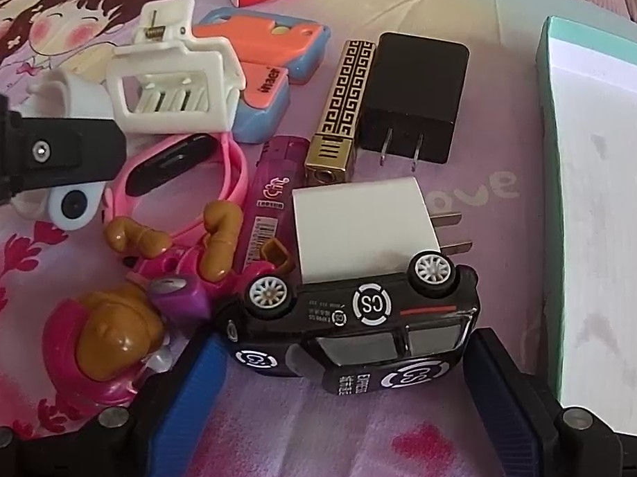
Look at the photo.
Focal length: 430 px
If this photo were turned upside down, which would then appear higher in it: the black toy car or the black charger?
The black toy car.
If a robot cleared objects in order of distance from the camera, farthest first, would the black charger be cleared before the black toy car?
Yes.
